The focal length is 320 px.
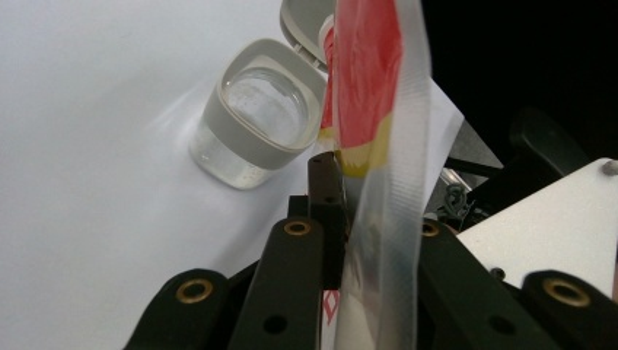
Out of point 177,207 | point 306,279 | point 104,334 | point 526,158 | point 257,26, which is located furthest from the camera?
point 526,158

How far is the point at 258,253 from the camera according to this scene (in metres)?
0.275

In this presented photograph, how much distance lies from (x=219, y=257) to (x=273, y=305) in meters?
0.220

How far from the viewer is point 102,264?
220 mm

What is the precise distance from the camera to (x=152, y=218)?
243 millimetres

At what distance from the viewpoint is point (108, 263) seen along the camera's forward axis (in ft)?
0.727

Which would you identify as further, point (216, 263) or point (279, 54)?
point (216, 263)

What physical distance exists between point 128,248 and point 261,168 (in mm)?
115

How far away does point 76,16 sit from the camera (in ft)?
0.850

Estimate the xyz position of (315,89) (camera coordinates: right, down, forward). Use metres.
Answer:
(0.005, -0.064, 0.237)

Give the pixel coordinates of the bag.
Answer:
[379, 110]

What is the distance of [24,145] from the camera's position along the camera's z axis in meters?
0.218

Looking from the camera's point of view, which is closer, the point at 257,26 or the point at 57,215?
the point at 57,215

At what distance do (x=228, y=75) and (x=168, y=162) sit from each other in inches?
4.11

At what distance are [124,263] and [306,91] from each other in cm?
18.3

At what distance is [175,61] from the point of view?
28.9 cm

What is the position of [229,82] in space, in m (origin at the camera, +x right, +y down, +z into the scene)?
(-0.052, -0.061, 0.206)

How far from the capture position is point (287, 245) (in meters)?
0.069
